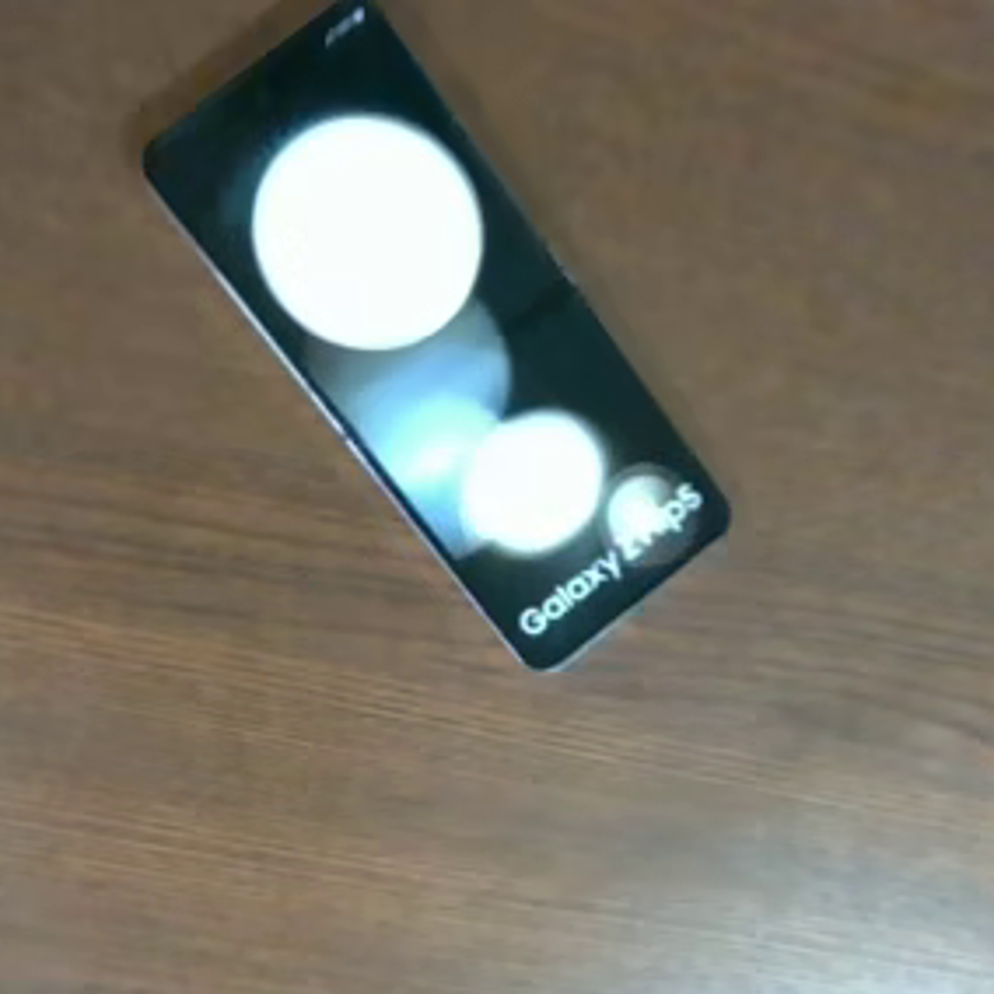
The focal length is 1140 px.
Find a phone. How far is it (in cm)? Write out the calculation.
Pixel: (327, 180)
Edge pixels: (246, 71), (633, 603)
Apparent span = sqrt((633 - 246)**2 + (603 - 71)**2) = 658 px
Actual span ~ 16.2 cm
Distance from the camera = focal length * actual span / apparent span = 1140 * 16.2 / 658 = 28.1 cm
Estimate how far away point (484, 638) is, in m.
0.308
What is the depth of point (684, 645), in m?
0.319
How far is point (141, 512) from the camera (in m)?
0.287
